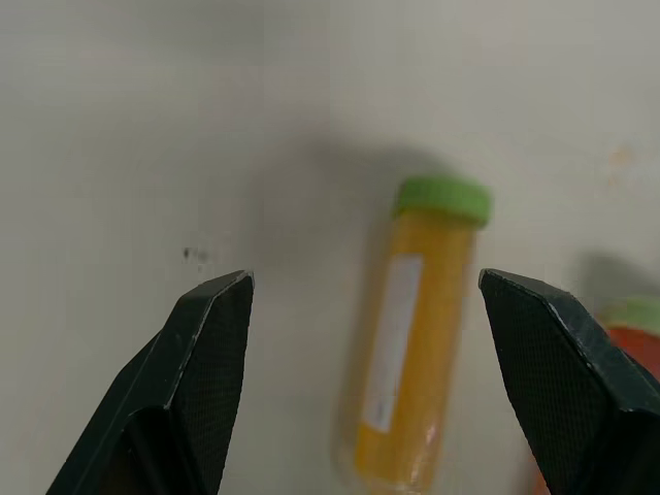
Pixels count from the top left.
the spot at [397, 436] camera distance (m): 0.136
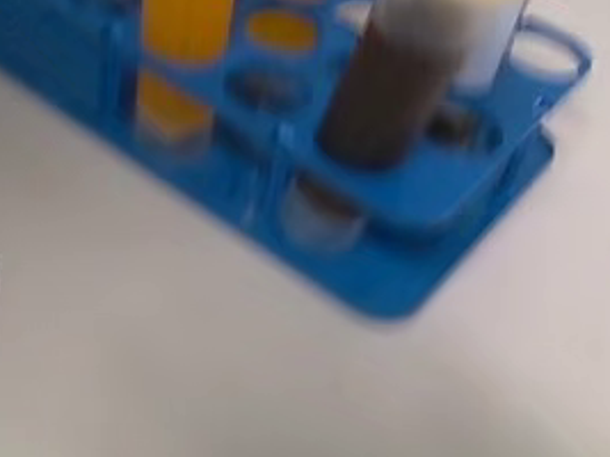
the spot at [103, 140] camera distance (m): 0.315
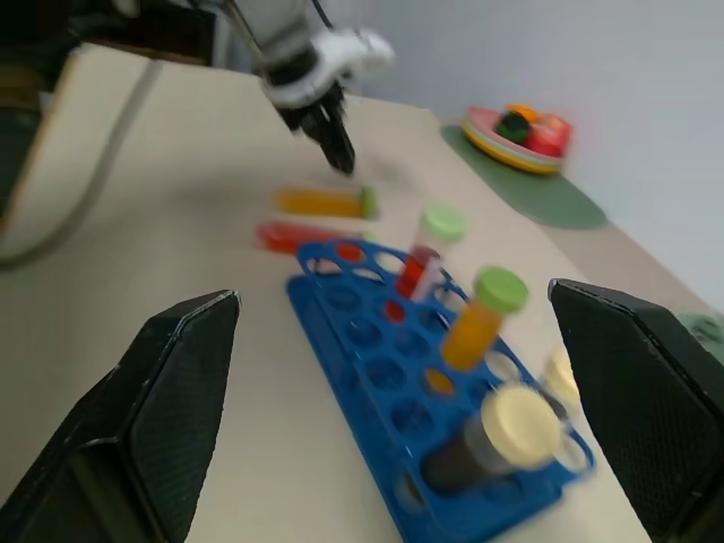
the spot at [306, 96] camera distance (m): 0.388
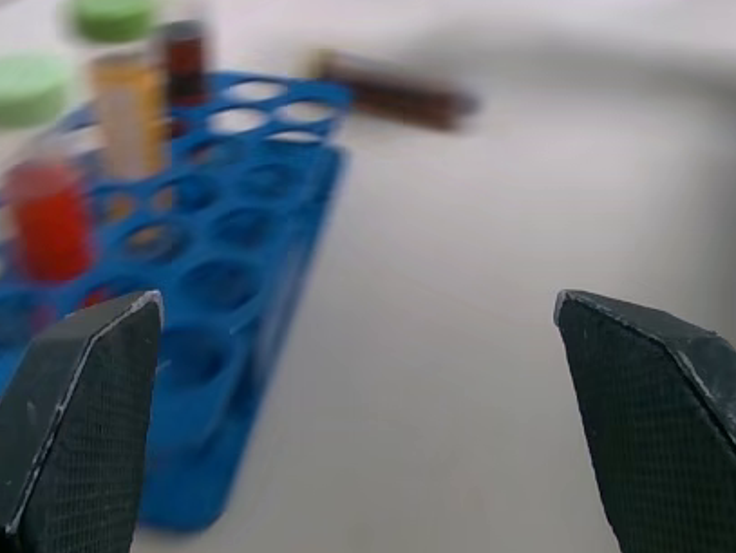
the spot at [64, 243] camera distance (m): 0.232
